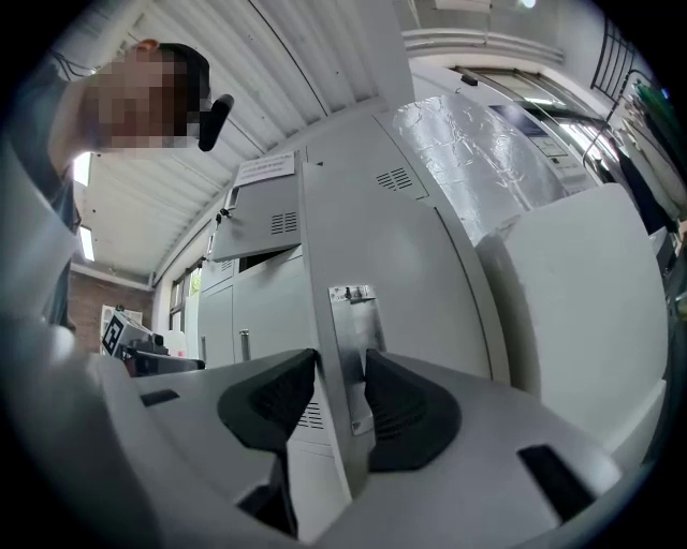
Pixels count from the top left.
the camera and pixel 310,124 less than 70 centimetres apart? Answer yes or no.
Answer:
no
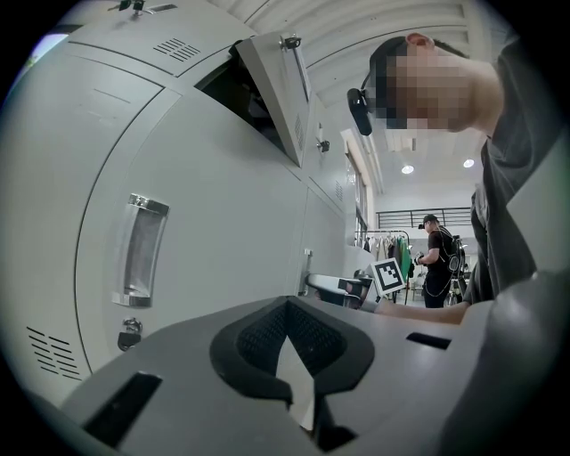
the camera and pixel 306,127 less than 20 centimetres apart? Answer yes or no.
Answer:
no
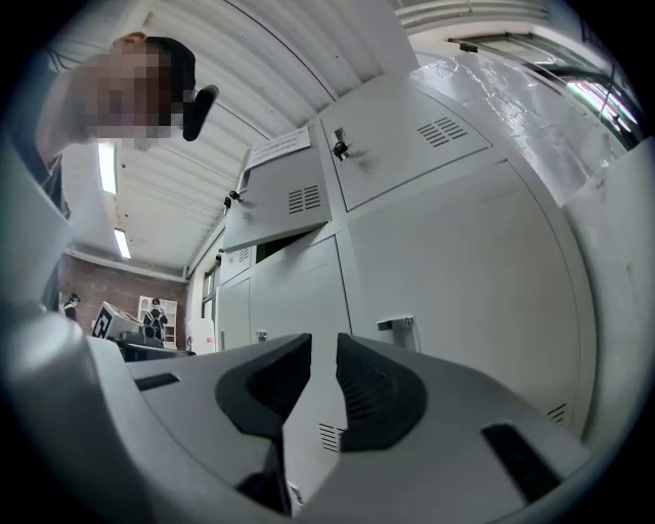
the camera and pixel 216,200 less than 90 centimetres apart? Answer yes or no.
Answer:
no
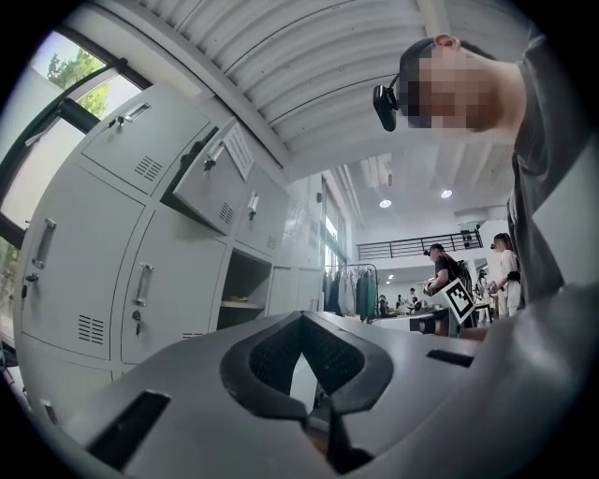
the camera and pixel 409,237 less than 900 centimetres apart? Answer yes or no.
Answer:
yes
